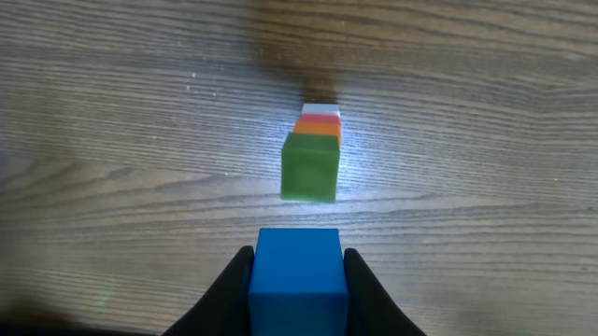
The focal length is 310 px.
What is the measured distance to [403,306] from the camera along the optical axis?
294 mm

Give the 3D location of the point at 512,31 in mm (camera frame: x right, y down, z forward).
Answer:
(143, -93, 202)

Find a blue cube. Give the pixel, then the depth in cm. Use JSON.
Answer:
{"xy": [298, 291], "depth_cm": 7.9}

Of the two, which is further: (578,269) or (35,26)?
(578,269)

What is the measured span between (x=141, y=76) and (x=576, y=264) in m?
0.394

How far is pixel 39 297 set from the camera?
32.3cm

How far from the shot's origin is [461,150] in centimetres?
23.4

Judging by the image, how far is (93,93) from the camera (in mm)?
236

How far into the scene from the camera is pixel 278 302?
0.260 ft

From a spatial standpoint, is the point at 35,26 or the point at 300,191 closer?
the point at 300,191

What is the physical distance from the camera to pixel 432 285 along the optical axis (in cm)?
28.3

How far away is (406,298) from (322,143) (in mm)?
218

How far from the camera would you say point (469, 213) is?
25.3 centimetres

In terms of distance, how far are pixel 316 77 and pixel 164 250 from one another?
0.693ft

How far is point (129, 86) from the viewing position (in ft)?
0.762

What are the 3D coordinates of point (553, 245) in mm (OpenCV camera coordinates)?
(219, 64, 259)

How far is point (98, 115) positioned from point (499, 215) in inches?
13.24
